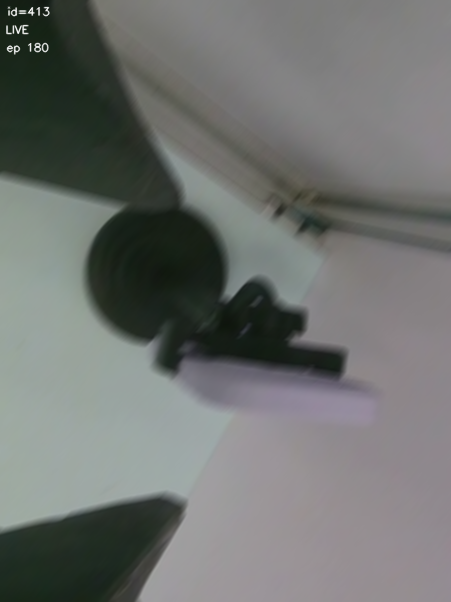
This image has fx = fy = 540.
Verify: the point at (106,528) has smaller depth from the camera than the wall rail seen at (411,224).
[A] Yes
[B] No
[A] Yes
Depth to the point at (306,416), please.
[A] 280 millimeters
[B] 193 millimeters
[B] 193 millimeters
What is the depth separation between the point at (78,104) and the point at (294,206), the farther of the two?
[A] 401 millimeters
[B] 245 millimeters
[A] 401 millimeters
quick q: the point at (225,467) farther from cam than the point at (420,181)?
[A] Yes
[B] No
[A] Yes
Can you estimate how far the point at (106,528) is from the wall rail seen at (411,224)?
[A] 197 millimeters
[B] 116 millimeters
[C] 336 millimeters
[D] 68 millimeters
[C] 336 millimeters
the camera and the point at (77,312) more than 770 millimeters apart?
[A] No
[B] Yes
[A] No
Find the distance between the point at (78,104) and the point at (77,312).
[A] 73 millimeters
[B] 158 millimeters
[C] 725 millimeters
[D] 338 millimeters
[D] 338 millimeters
